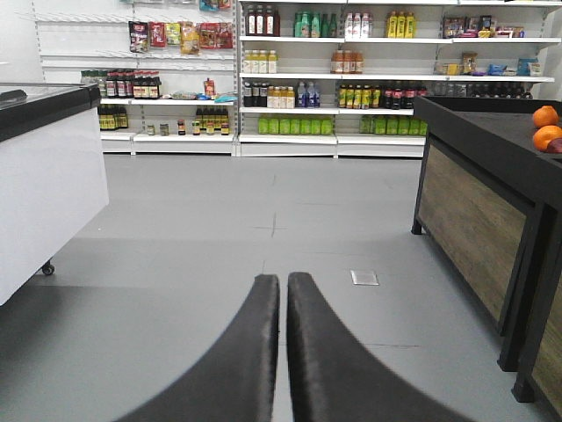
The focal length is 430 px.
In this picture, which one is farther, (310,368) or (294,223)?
(294,223)

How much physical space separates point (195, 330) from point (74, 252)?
0.923m

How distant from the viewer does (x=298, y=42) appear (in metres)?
3.915

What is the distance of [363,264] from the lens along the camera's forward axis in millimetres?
2088

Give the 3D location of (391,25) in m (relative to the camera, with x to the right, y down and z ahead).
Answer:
(0.957, -1.448, 3.705)

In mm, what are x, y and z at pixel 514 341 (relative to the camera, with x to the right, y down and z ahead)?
(737, 454, 1366)

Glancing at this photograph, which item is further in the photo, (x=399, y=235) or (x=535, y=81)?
(x=535, y=81)

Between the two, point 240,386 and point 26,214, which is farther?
point 26,214

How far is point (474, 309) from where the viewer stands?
174.4cm

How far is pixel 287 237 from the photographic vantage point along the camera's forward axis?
2.358m

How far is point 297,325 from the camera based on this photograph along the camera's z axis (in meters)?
0.094

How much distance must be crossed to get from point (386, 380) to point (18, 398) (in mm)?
1574

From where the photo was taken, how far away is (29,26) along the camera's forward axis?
3.859 m

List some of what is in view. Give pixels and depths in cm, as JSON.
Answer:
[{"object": "produce stand", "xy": [470, 221], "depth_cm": 170.4}]

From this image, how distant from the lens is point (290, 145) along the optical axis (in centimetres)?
387.6

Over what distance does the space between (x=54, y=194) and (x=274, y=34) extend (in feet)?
9.039

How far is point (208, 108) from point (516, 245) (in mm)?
3235

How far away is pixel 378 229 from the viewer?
2486 mm
